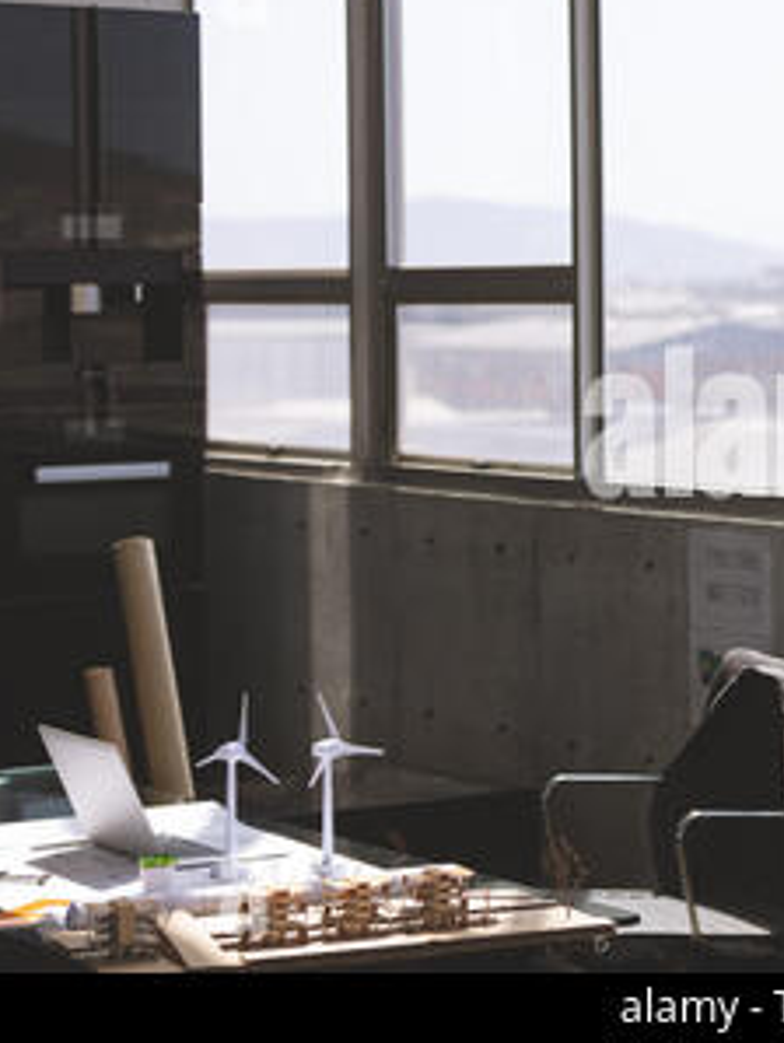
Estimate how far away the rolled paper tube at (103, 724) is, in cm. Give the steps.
Opposite edges: (107, 666), (130, 771)
Actual size ≈ 23.2 cm
Apparent size = √((130 - 107)² + (771 - 666)²) = 107 px
Focal length ≈ 2570 px
Distance = focal length × actual size / apparent size = 2570 × 23.2 / 107 = 557.2 cm
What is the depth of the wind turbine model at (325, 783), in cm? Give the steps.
Opposite edges: (332, 710), (319, 870)
Actual size ≈ 27.5 cm
Apparent size = √((332 - 319)² + (870 - 710)²) = 161 px
Distance = focal length × actual size / apparent size = 2570 × 27.5 / 161 = 439.0 cm
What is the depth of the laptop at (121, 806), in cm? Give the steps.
Opposite edges: (44, 724), (167, 853)
Actual size ≈ 31.4 cm
Apparent size = √((167 - 44)² + (853 - 724)²) = 178 px
Distance = focal length × actual size / apparent size = 2570 × 31.4 / 178 = 453.4 cm
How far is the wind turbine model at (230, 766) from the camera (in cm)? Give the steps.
Opposite edges: (247, 693), (228, 881)
Actual size ≈ 32.0 cm
Apparent size = √((247 - 228)² + (881 - 693)²) = 189 px
Distance = focal length × actual size / apparent size = 2570 × 32.0 / 189 = 435.1 cm
